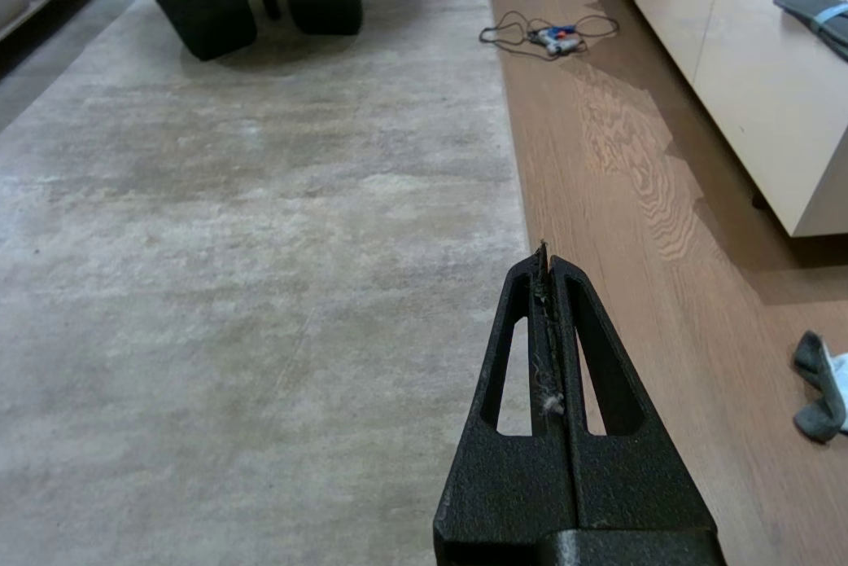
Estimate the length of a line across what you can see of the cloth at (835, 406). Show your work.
Physical size ≈ 14.3 cm
Opposite edges: (830, 439), (846, 352)
Size in the image = √((846 − 830)² + (439 − 352)²) = 88 px
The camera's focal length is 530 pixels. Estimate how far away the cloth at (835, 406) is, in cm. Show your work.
Distance from the camera = focal length × physical size / size in the image = 530 × 14.3 / 88 = 86.1 cm
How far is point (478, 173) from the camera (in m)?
1.277
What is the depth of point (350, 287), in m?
1.041
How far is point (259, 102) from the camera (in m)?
1.528
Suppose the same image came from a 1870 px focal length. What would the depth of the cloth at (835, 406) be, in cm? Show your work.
Distance from the camera = focal length × physical size / size in the image = 1870 × 14.3 / 88 = 303.9 cm
